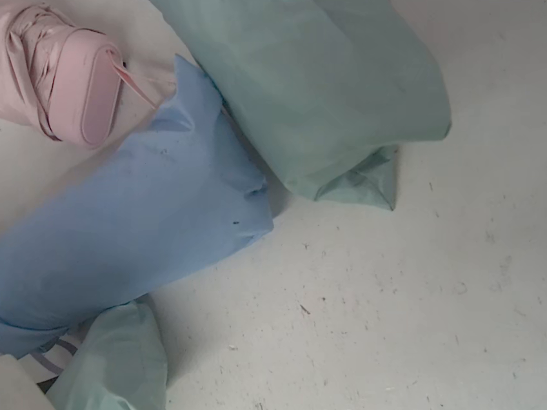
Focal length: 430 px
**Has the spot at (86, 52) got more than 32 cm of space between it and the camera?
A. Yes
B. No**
B

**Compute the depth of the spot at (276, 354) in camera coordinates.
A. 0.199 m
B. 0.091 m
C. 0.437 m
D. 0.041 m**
A

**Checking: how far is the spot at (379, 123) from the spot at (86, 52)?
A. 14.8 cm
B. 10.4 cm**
A

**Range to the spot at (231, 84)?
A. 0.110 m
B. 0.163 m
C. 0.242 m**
B

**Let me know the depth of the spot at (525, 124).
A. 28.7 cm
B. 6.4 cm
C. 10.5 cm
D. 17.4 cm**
D

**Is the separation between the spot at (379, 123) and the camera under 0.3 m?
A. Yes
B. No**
A

